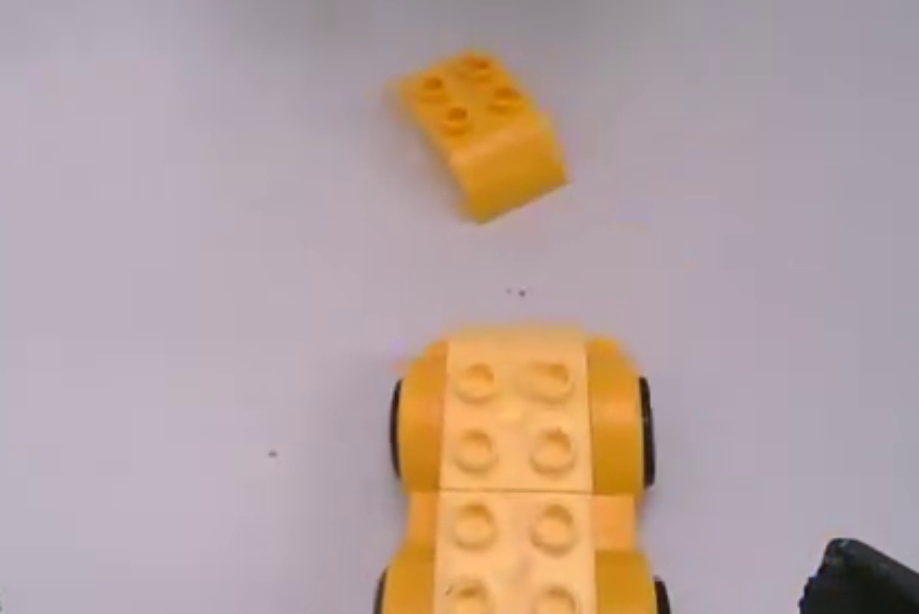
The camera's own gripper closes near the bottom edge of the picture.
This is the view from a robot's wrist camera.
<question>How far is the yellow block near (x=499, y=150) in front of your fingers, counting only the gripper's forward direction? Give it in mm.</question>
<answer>175</answer>
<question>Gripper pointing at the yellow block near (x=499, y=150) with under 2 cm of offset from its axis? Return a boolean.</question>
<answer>False</answer>
